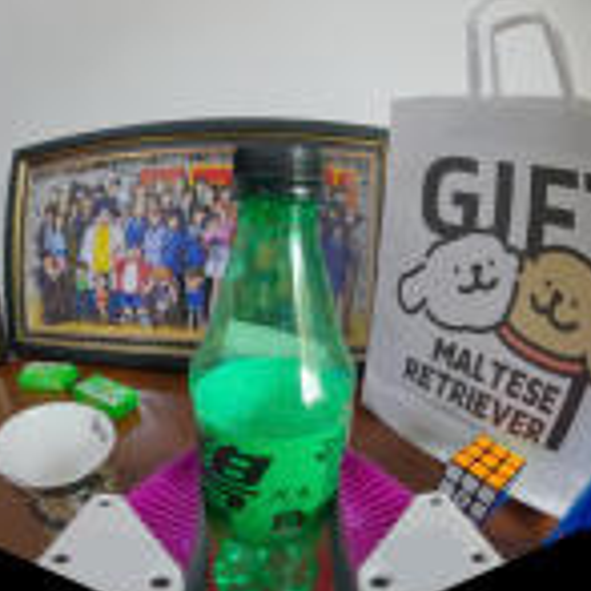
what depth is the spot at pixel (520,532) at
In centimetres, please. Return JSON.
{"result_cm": 19.7}
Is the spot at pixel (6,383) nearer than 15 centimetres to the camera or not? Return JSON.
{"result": false}
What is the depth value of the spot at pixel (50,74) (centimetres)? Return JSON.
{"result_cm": 42.9}
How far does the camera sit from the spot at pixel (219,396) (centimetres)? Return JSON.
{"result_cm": 9.7}
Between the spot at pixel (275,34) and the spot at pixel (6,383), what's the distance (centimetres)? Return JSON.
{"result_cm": 68.9}
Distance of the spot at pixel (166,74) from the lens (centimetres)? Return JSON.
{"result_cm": 46.2}
